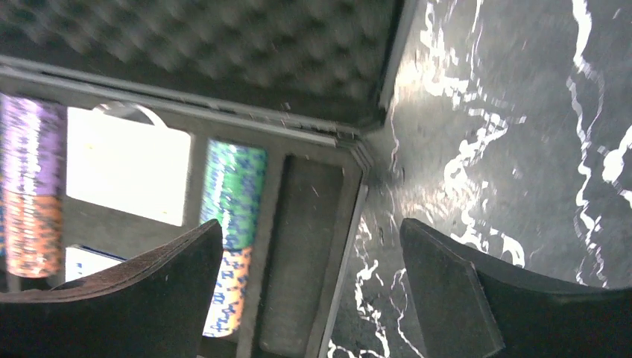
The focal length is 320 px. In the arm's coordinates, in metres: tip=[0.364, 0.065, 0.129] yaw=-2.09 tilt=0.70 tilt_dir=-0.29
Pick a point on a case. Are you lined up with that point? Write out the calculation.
Case: at (264, 74)
Where the gripper would land if it went straight down: (327, 184)
Gap right in the image ≈ -0.035 m
Gap up in the image ≈ 0.073 m
Image right, in the arm's axes = (cos(yaw), sin(yaw)) = (cos(-2.09), sin(-2.09)) = (-0.496, -0.868)
Image up, in the arm's axes = (-sin(yaw), cos(yaw)) = (0.868, -0.496)
Move = gap right · image right + gap up · image up = -0.035 · (-0.496, -0.868) + 0.073 · (0.868, -0.496) = (0.081, -0.006) m
Goal = tip + move = (0.364, 0.065) + (0.081, -0.006) = (0.445, 0.059) m
Distance to move = √(0.081² + (-0.006)²) = 0.081 m
Lined up (within 0.02 m)? 0.081 ≥ 0.02, so no
